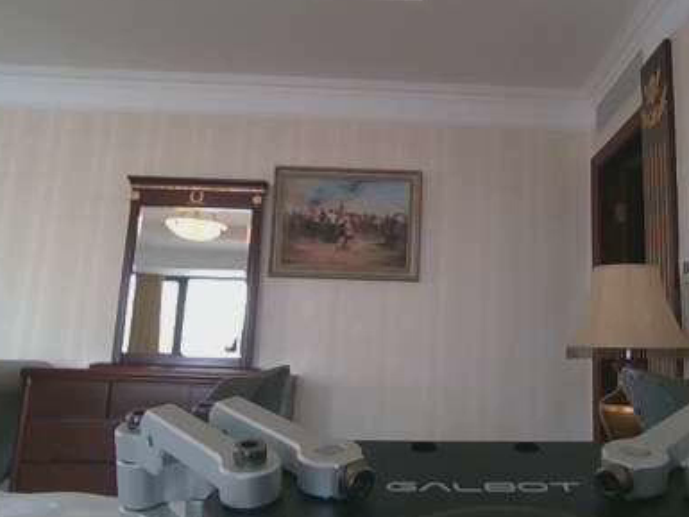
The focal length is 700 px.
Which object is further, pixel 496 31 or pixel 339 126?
pixel 339 126

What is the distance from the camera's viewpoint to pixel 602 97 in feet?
11.588

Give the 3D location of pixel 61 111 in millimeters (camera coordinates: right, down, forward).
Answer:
(-1524, -805, 3963)

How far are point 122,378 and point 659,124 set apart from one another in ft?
8.332

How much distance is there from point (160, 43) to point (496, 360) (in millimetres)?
2325

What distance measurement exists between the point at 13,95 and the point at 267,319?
6.152 feet

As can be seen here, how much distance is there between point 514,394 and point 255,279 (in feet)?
4.784

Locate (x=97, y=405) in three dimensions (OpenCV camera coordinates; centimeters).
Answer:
(-107.4, 64.2, 326.4)

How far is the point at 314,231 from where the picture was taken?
147.94 inches

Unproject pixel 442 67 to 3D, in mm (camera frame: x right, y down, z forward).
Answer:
(511, -991, 3546)

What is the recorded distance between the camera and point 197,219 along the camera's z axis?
3787 millimetres

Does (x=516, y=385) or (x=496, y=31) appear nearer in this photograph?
(x=496, y=31)

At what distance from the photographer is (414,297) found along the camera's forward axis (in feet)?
12.044

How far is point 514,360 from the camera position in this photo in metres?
3.580

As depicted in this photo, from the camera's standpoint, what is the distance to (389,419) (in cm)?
358.7

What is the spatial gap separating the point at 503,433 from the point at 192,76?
2510 mm

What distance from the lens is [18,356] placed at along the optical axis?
12.390 ft

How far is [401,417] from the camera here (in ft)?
11.757

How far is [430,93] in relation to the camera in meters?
3.817

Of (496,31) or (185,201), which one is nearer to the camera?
(496,31)

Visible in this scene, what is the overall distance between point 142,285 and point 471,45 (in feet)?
6.767
